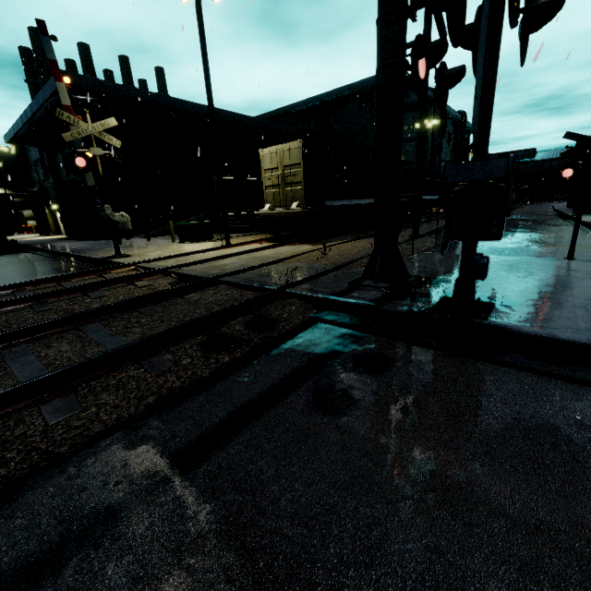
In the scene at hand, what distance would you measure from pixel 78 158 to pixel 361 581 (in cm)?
1321

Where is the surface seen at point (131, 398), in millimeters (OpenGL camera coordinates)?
(-1669, -1049, -3010)

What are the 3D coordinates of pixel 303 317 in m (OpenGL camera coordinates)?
(0.13, -0.36, -4.87)

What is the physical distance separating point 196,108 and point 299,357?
29.2m

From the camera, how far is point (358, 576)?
1.51 metres

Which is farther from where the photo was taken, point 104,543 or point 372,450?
point 372,450

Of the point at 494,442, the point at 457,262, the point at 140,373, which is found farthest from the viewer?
the point at 457,262

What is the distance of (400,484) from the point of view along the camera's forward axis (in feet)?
6.52

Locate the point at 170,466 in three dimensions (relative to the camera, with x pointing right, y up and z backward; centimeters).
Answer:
(-95, -130, -223)

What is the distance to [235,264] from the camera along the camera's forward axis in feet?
28.9

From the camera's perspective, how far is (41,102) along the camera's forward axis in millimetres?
22000

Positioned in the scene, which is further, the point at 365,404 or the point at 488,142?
the point at 488,142

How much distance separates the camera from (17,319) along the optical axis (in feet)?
18.5

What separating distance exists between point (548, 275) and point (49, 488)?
25.3 ft

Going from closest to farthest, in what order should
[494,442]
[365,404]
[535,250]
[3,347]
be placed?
1. [494,442]
2. [365,404]
3. [3,347]
4. [535,250]

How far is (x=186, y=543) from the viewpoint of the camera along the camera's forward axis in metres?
1.71

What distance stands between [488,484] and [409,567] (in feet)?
2.68

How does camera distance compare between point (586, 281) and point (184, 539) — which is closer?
point (184, 539)

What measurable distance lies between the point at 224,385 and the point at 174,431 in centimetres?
73

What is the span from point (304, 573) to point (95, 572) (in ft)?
3.71

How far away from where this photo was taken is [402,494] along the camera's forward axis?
75.5 inches

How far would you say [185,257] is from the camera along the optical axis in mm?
10906

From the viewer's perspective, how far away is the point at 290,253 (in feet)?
33.3
